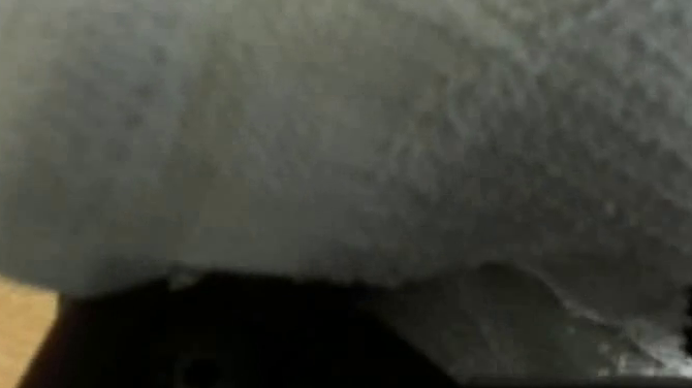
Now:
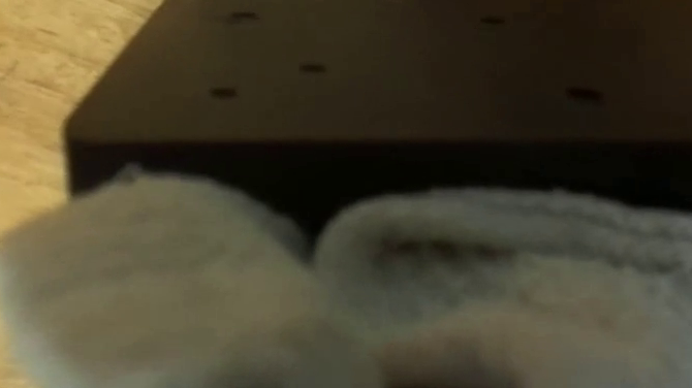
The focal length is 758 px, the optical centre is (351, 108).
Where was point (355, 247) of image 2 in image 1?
moved
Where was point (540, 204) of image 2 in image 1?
moved
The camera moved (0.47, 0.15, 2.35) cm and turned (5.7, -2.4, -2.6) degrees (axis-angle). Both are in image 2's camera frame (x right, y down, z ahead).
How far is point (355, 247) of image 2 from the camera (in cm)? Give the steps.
In image 1: it moved, so can't triangulate
Depth by eye ≈ 7.2 cm
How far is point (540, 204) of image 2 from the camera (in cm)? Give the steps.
In image 1: it moved, so can't triangulate
Depth by eye ≈ 7.5 cm
